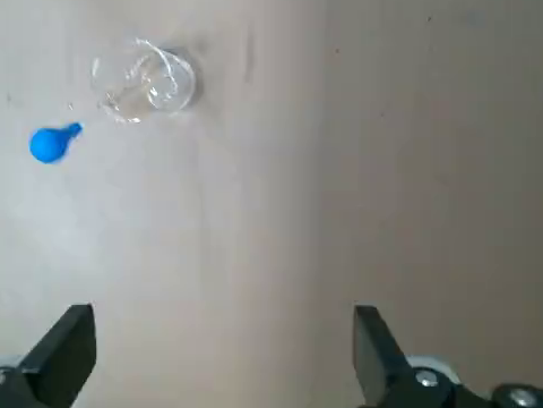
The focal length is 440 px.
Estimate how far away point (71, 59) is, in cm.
60.6
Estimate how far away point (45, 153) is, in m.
0.404
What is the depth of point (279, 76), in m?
0.578
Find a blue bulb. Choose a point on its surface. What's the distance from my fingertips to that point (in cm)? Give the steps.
Where the fingertips would meet: pixel (227, 311), depth ≈ 15.6 cm
Blue bulb: pixel (50, 143), depth ≈ 40.4 cm
Forward = object depth − fingertip depth = 40.4 − 15.6 = 24.8 cm
Right of the fingertips ≈ -17.8 cm
Down from the fingertips ≈ -6.7 cm
Total distance = √(forward² + right² + down²) = √(24.8² + (-17.8)² + (-6.7)²) = 31.3 cm
